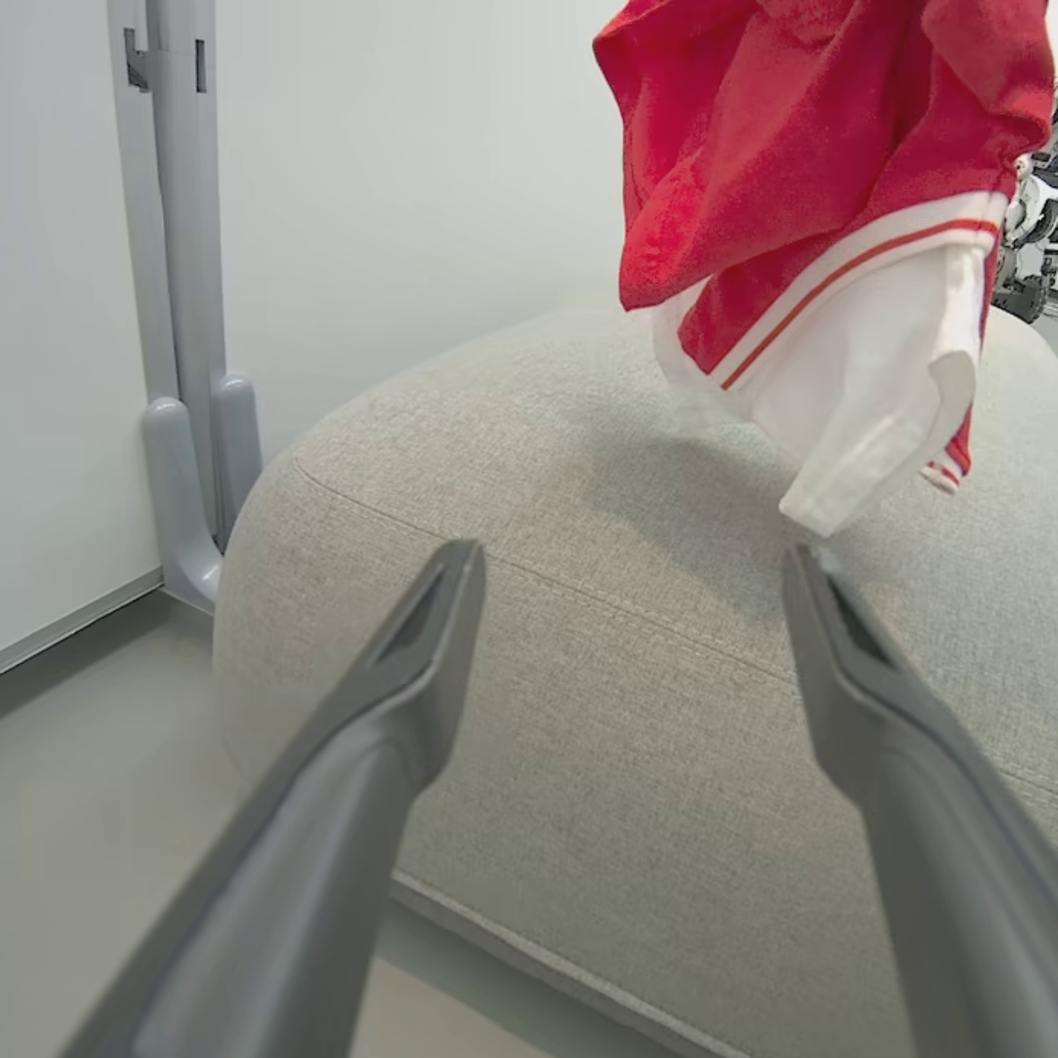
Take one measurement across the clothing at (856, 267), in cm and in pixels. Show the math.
Physical size ≈ 13.9 cm
Edge pixels: (620, 267), (993, 267)
Size in pixels = 993 - 620 = 373 px
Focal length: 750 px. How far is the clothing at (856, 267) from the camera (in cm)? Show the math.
Depth = focal length * physical size / size in pixels = 750 * 13.9 / 373 = 27.9 cm
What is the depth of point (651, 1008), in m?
0.383
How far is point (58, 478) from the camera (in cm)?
53.7
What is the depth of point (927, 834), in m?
0.066
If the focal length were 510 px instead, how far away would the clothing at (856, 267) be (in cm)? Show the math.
Depth = focal length * physical size / size in pixels = 510 * 13.9 / 373 = 19.0 cm
